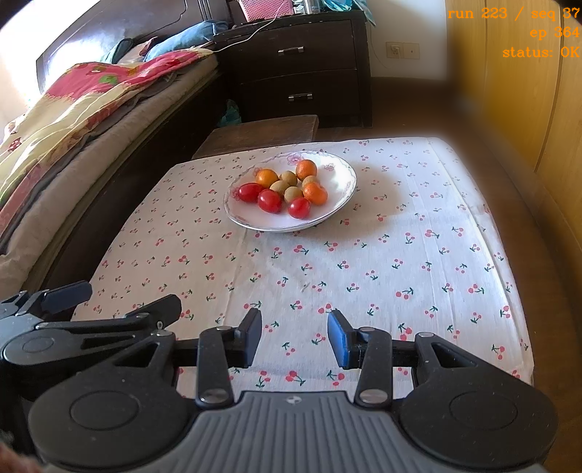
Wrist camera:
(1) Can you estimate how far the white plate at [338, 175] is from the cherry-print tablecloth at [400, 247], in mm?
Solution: roughly 148 mm
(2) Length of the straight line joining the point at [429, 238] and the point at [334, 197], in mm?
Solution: roughly 140 mm
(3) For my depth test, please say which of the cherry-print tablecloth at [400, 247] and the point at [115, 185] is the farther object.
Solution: the point at [115, 185]
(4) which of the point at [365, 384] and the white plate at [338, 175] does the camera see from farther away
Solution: the white plate at [338, 175]
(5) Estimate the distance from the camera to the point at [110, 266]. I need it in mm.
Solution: roughly 364 mm
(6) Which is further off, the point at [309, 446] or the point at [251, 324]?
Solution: the point at [251, 324]
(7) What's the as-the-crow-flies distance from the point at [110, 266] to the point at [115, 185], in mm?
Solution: roughly 190 mm
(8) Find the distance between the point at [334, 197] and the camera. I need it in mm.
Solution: roughly 363 mm
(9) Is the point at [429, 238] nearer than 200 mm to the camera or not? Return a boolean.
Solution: false
